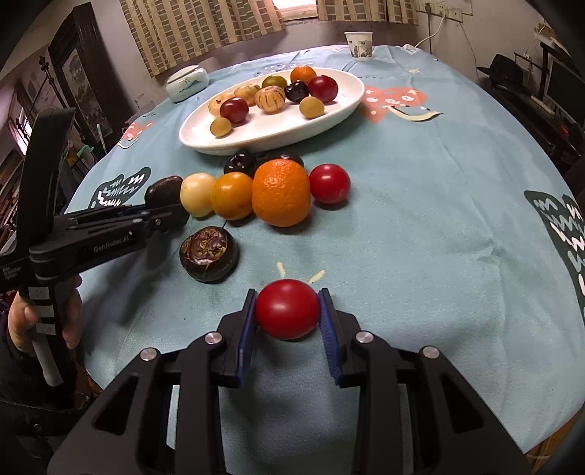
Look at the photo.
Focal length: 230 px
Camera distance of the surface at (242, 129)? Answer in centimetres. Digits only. 26.2
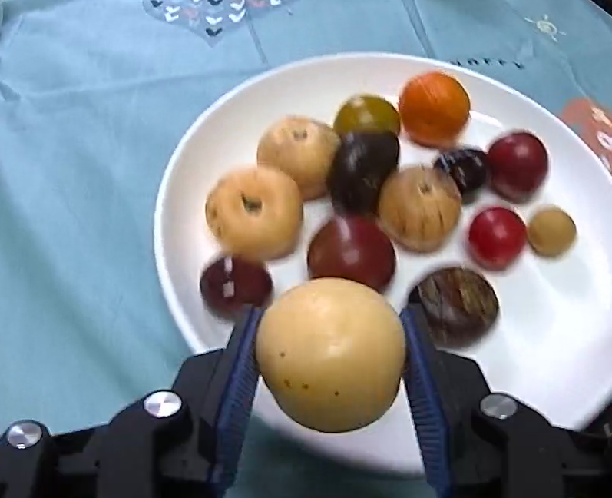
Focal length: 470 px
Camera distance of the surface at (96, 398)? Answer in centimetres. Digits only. 19.0
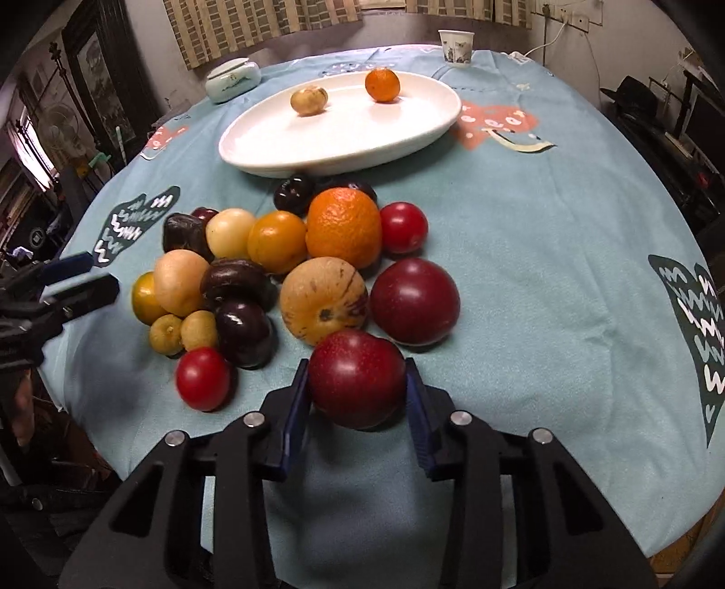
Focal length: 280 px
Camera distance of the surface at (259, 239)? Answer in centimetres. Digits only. 14.8
